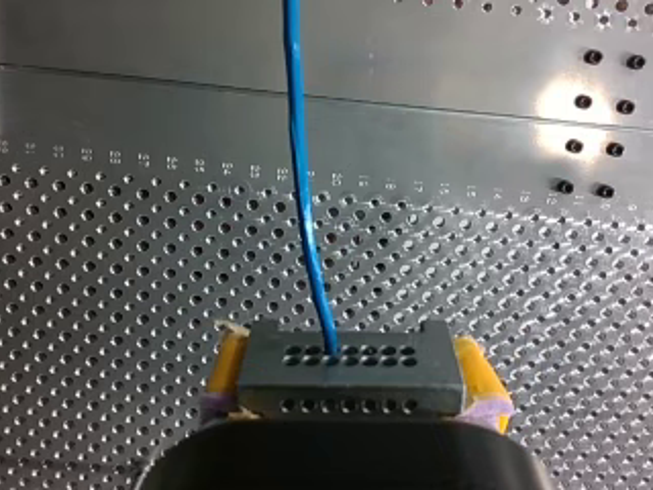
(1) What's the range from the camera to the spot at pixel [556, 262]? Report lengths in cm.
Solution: 46.5 cm, roughly.
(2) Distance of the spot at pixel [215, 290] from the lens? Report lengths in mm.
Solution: 476 mm.
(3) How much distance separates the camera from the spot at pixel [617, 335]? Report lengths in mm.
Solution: It's 481 mm away.
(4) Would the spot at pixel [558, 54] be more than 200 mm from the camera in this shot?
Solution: yes
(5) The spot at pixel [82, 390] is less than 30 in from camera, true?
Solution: yes
